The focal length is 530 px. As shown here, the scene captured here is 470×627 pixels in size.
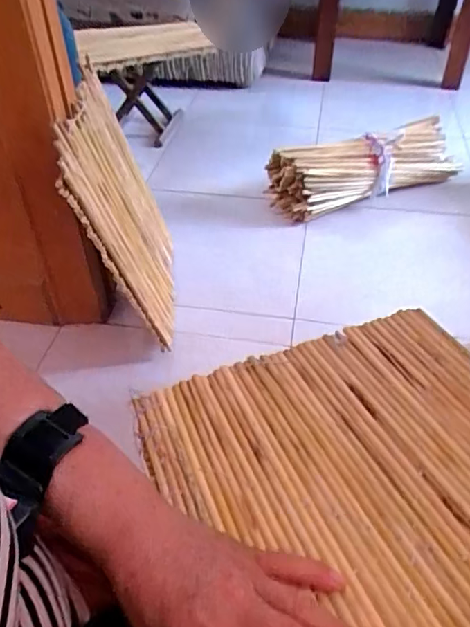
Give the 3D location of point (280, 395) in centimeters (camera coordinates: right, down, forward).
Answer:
(4.1, 7.4, 47.7)

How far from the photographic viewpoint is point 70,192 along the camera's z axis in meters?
0.802

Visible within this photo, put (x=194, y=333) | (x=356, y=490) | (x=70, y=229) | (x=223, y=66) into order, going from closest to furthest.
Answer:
(x=356, y=490) < (x=70, y=229) < (x=194, y=333) < (x=223, y=66)

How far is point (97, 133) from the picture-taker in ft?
3.347

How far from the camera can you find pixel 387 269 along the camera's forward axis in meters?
1.385

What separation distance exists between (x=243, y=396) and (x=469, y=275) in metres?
1.066

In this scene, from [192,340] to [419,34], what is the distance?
6.910ft

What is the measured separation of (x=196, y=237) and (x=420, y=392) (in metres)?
1.019

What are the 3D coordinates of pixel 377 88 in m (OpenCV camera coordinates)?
(0.480, -0.756, 1.791)

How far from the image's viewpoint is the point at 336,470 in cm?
41.2

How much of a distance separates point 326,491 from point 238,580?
0.111m

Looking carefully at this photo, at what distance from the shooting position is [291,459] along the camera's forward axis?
0.424 metres

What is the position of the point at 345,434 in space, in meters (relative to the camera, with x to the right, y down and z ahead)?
(0.092, 0.101, 0.437)

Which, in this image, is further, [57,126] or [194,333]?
[194,333]

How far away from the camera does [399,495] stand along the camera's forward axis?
391mm

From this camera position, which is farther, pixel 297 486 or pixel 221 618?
pixel 297 486

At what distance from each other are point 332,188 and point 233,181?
70.3cm

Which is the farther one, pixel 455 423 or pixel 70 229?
pixel 70 229

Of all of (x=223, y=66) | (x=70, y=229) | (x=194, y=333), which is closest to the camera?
(x=70, y=229)

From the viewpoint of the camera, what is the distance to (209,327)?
1.168 meters

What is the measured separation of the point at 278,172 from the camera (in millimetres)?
1341

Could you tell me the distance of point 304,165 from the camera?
1319mm

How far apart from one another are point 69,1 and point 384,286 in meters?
1.479
